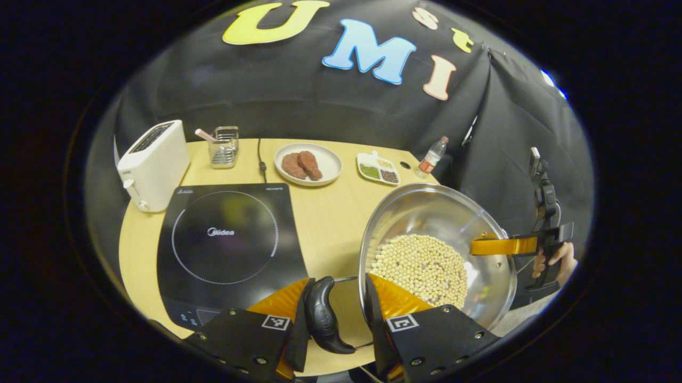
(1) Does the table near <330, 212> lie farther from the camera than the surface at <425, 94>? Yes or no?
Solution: no
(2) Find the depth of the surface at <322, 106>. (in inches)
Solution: That's 17.9 in.
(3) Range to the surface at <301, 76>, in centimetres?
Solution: Maybe 34.8 cm.
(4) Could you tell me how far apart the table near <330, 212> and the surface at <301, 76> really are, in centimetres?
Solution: That's roughly 42.2 cm.
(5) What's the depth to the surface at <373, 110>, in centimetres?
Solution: It's about 51.4 cm away.
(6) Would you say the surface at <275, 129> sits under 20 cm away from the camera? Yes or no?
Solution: no
